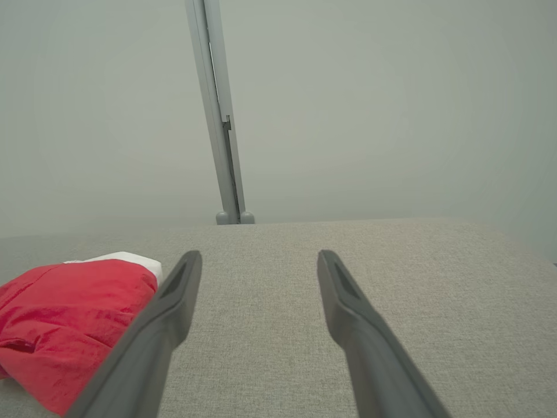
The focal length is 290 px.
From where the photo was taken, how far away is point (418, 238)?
1.392 feet

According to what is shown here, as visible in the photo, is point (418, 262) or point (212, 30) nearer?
point (418, 262)

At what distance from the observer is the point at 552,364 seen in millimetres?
238

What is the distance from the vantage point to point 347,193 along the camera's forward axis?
78.0 centimetres

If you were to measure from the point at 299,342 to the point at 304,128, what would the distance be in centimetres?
55.3

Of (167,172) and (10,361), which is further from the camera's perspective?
(167,172)

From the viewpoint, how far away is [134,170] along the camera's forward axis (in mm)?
782

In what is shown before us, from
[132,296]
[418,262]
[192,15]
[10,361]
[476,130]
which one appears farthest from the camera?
[476,130]

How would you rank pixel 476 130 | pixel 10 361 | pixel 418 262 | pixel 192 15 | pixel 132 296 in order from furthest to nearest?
pixel 476 130 > pixel 192 15 > pixel 418 262 > pixel 132 296 > pixel 10 361

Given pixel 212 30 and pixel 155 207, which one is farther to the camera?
pixel 155 207

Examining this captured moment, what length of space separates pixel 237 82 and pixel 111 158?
0.41 meters

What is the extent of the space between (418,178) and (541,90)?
0.950 feet

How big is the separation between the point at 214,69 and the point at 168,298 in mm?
701

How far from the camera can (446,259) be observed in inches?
14.75

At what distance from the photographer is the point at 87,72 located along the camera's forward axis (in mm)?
673

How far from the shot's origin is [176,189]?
2.644ft

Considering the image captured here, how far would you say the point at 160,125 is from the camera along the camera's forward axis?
0.73 metres

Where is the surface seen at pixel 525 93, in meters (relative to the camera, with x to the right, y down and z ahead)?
(0.520, -0.242, 0.647)

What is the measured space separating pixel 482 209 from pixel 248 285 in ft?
2.35

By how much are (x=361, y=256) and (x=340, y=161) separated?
405 mm

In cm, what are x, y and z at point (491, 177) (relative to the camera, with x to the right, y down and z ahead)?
(51.5, -7.4, 73.5)

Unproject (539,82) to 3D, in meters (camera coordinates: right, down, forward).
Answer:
(0.541, -0.263, 0.635)

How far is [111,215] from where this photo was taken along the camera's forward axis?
84.7 centimetres
